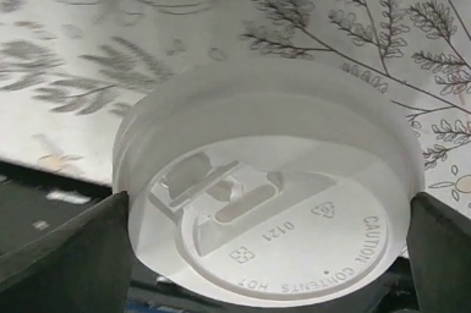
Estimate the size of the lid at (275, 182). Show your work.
Real size ~ 8.3 cm
Edge pixels: (114, 182), (422, 182)
Size in pixels = 422 - 114 = 308 px
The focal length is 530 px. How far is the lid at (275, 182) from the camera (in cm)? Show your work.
Distance = focal length * real size / size in pixels = 530 * 8.3 / 308 = 14.3 cm
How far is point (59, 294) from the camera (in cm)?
9.4
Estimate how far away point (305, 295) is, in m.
0.155
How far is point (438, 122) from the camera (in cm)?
18.8
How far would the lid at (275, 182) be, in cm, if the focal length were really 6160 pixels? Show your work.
Distance = focal length * real size / size in pixels = 6160 * 8.3 / 308 = 166.0 cm
